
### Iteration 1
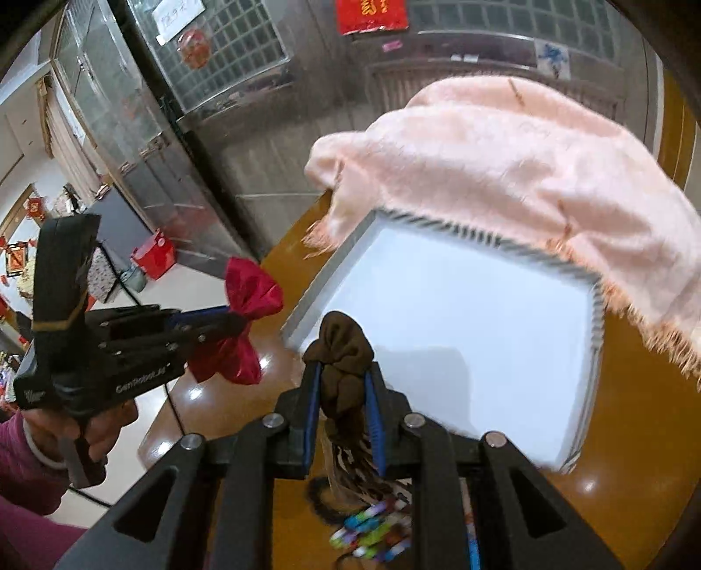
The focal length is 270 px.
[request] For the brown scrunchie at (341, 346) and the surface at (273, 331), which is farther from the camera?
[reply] the surface at (273, 331)
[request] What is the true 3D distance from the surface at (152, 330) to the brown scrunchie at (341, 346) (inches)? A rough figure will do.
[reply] 6 inches
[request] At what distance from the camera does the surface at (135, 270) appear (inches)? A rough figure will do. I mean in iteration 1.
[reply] 81 inches
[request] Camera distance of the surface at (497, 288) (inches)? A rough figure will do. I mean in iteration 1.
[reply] 11 inches

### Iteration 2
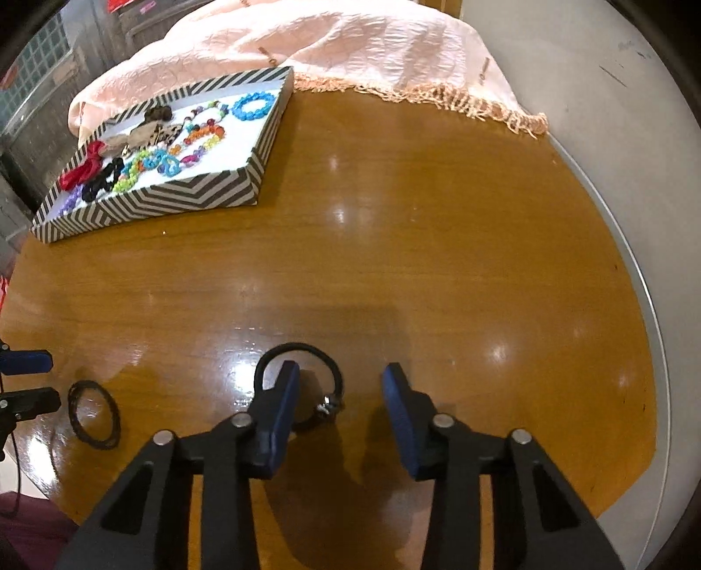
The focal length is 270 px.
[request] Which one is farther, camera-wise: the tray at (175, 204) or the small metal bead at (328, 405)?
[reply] the tray
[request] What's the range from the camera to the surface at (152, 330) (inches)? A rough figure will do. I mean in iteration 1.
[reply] 7 inches
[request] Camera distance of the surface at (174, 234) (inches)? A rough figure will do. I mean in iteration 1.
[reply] 82 inches
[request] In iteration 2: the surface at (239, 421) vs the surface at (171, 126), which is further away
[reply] the surface at (171, 126)
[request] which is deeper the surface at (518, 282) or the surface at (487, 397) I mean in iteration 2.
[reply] the surface at (518, 282)
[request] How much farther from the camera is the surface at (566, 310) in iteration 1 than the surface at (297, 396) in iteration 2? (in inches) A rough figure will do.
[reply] 5 inches
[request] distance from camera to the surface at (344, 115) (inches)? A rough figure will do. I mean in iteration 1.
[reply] 24 inches
